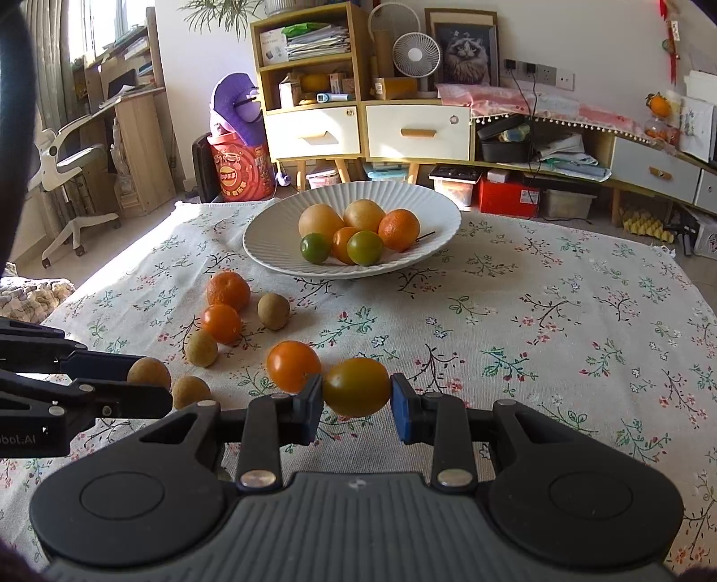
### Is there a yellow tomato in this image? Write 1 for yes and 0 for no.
1

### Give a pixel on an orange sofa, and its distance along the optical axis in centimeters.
no orange sofa in view

